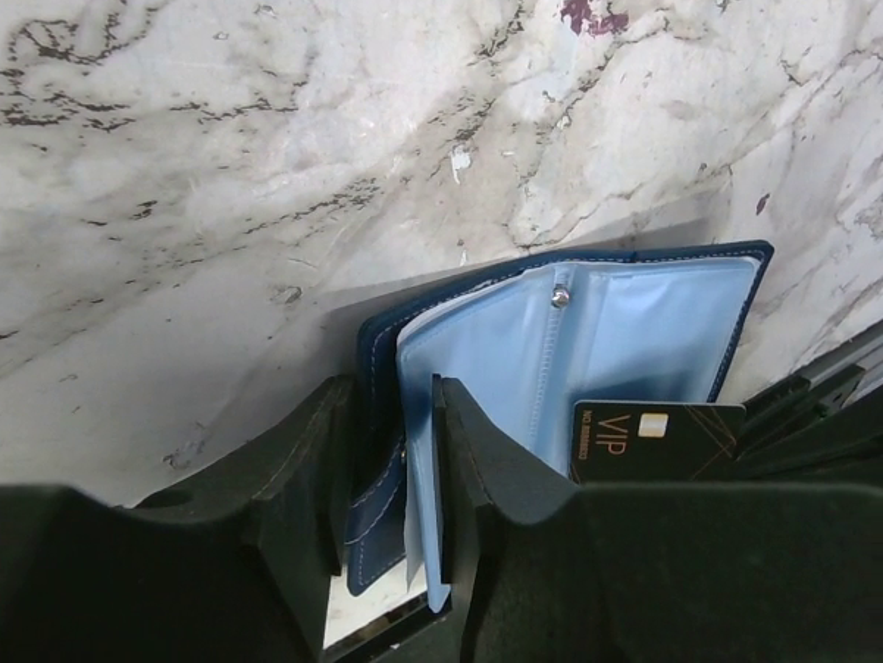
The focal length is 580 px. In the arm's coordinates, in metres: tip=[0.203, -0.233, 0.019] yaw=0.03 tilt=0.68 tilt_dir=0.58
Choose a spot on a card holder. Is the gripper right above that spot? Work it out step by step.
Card holder: pixel (633, 325)
Where the gripper would land: (391, 390)
Error right in the image ≈ 0.084 m
Error up in the image ≈ -0.005 m (as if seen from straight overhead; perspective puts the point's pixel above the landing spot)
Image right, in the arm's axes = (cos(yaw), sin(yaw)) = (cos(0.03), sin(0.03)) = (1.000, 0.030)
Image up, in the arm's axes = (-sin(yaw), cos(yaw)) = (-0.030, 1.000)
Move = error right × image right + error up × image up = 0.084 × (1.000, 0.030) + (-0.005) × (-0.030, 1.000) = (0.084, -0.002) m
New position = tip + move = (0.203, -0.233) + (0.084, -0.002) = (0.287, -0.235) m
Distance to move = √(0.084² + (-0.002)²) = 0.084 m
Lined up (within 0.02 m)? 0.084 ≥ 0.02, so no
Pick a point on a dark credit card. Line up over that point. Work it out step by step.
Dark credit card: pixel (658, 440)
Where the gripper would land: (391, 390)
Error right in the image ≈ 0.089 m
Error up in the image ≈ -0.044 m
Image right, in the arm's axes = (cos(yaw), sin(yaw)) = (cos(0.03), sin(0.03)) = (1.000, 0.030)
Image up, in the arm's axes = (-sin(yaw), cos(yaw)) = (-0.030, 1.000)
Move = error right × image right + error up × image up = 0.089 × (1.000, 0.030) + (-0.044) × (-0.030, 1.000) = (0.090, -0.041) m
New position = tip + move = (0.203, -0.233) + (0.090, -0.041) = (0.293, -0.274) m
Distance to move = √(0.090² + (-0.041)²) = 0.099 m
Lined up already (within 0.02 m)? 0.099 ≥ 0.02, so no
